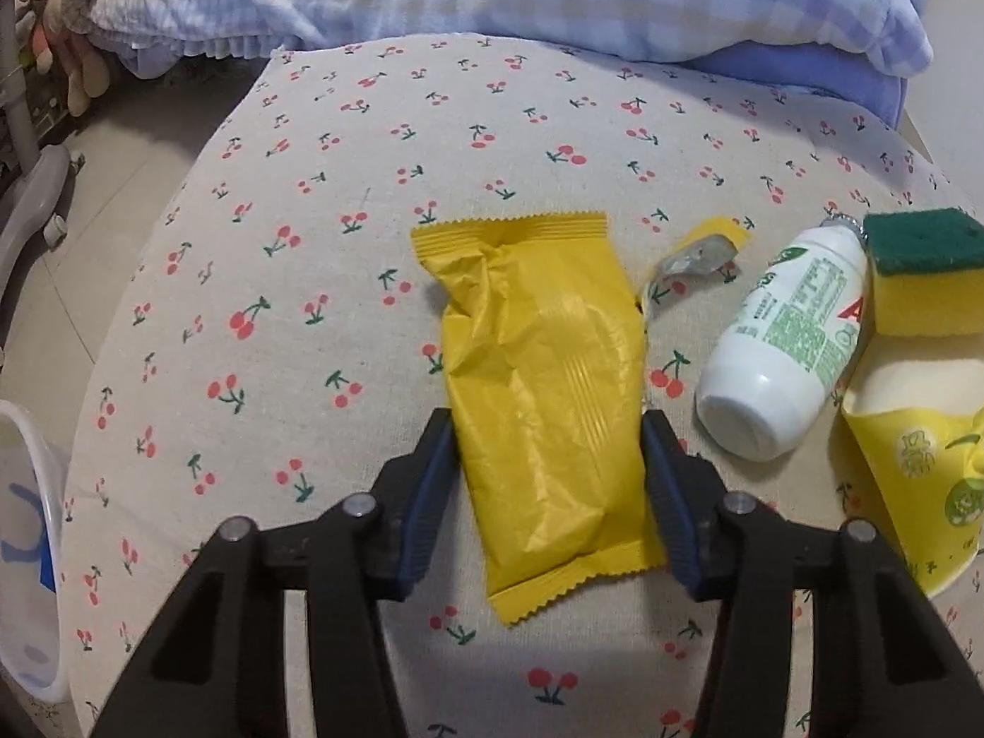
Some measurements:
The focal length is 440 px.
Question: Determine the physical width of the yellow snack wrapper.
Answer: Approximately 5.4 cm.

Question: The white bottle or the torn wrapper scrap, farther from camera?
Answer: The torn wrapper scrap, it's more distant.

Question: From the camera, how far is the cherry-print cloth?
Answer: 14.6 cm from the camera.

